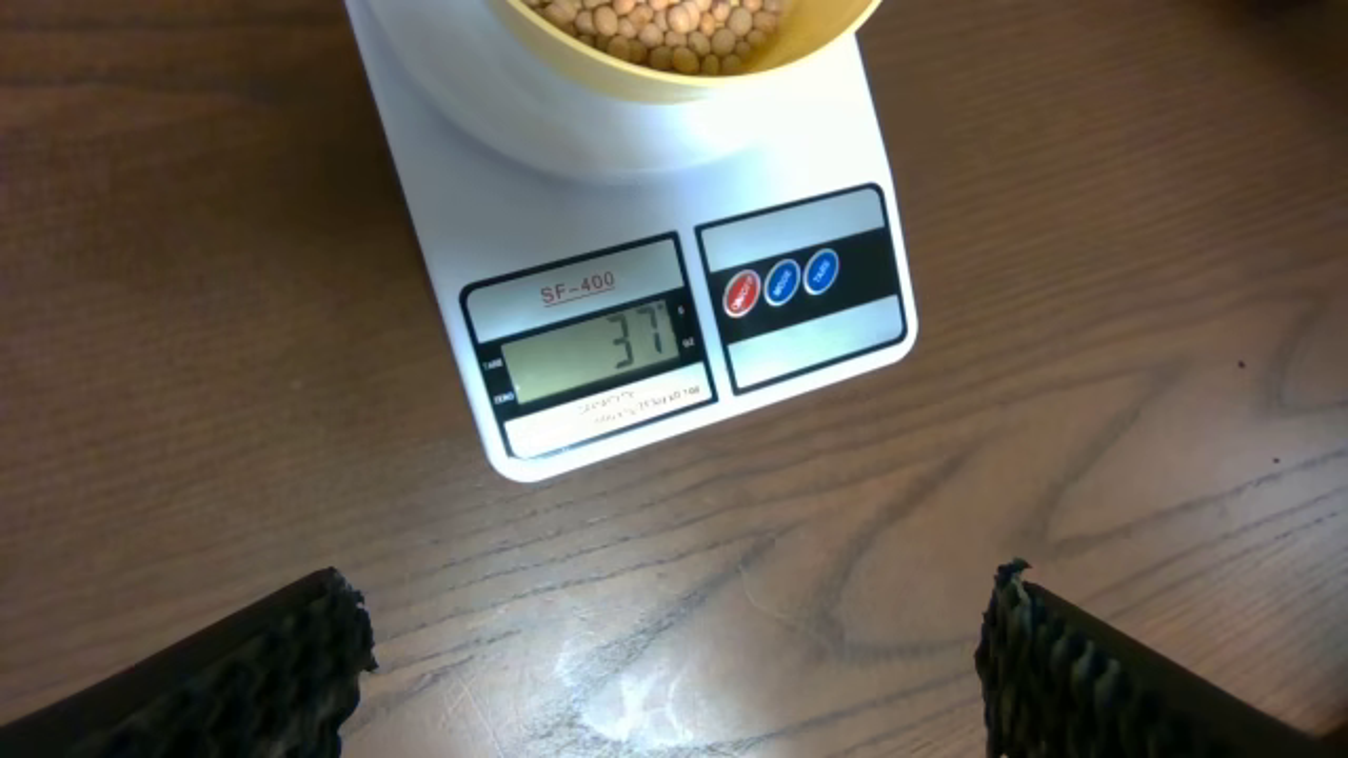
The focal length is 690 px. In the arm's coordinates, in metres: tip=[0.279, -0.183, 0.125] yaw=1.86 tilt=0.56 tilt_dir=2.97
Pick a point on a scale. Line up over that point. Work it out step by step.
Scale: at (662, 241)
Where the gripper would land: (565, 495)
Gap right in the picture ≈ 0.025 m
Gap up in the picture ≈ 0.080 m
Picture right, in the arm's axes = (cos(yaw), sin(yaw)) = (cos(1.86), sin(1.86)) = (-0.285, 0.958)
Picture up, in the arm's axes = (-sin(yaw), cos(yaw)) = (-0.958, -0.285)
Move = gap right · picture right + gap up · picture up = 0.025 · (-0.285, 0.958) + 0.080 · (-0.958, -0.285) = (-0.084, 0.001) m
New position = tip + move = (0.279, -0.183) + (-0.084, 0.001) = (0.195, -0.182) m
Distance to move = √((-0.084)² + 0.001²) = 0.084 m
Lined up already (within 0.02 m)? 0.084 ≥ 0.02, so no
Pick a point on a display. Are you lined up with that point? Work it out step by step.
Display: at (601, 348)
Where the gripper would land: (565, 495)
Gap right in the picture ≈ 0.008 m
Gap up in the picture ≈ 0.047 m
Picture right, in the arm's axes = (cos(yaw), sin(yaw)) = (cos(1.86), sin(1.86)) = (-0.285, 0.958)
Picture up, in the arm's axes = (-sin(yaw), cos(yaw)) = (-0.958, -0.285)
Move = gap right · picture right + gap up · picture up = 0.008 · (-0.285, 0.958) + 0.047 · (-0.958, -0.285) = (-0.047, -0.006) m
New position = tip + move = (0.279, -0.183) + (-0.047, -0.006) = (0.232, -0.189) m
Distance to move = √((-0.047)² + (-0.006)²) = 0.047 m
Lined up (within 0.02 m)? 0.047 ≥ 0.02, so no
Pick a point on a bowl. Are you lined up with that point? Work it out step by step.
Bowl: at (578, 60)
Where the gripper would land: (565, 495)
Gap right in the picture ≈ -0.009 m
Gap up in the picture ≈ 0.104 m
Picture right, in the arm's axes = (cos(yaw), sin(yaw)) = (cos(1.86), sin(1.86)) = (-0.285, 0.958)
Picture up, in the arm's axes = (-sin(yaw), cos(yaw)) = (-0.958, -0.285)
Move = gap right · picture right + gap up · picture up = -0.009 · (-0.285, 0.958) + 0.104 · (-0.958, -0.285) = (-0.097, -0.038) m
New position = tip + move = (0.279, -0.183) + (-0.097, -0.038) = (0.182, -0.221) m
Distance to move = √((-0.097)² + (-0.038)²) = 0.104 m
Lined up (within 0.02 m)? 0.104 ≥ 0.02, so no
